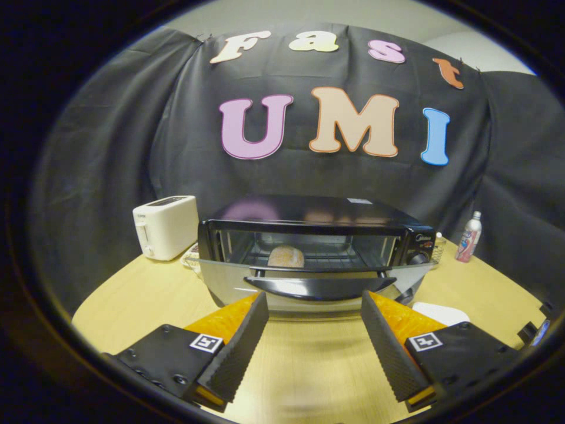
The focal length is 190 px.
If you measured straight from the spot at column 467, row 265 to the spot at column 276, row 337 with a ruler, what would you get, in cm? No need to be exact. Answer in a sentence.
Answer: In the real scene, the spot at column 467, row 265 and the spot at column 276, row 337 are separated by 60 cm, point to point.
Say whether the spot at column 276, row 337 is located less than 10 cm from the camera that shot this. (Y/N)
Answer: N
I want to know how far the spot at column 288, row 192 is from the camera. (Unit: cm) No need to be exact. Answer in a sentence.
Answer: In camera coordinates, the spot at column 288, row 192 has a depth of 73 cm.
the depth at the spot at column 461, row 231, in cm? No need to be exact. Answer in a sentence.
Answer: The estimated depth of the spot at column 461, row 231 from the camera is 66 cm.
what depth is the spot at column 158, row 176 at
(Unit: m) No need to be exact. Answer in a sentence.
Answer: The spot at column 158, row 176 sits 0.78 m from the camera.
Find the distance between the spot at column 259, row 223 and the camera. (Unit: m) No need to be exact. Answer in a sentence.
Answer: The spot at column 259, row 223 has a depth from the camera of 0.22 m.
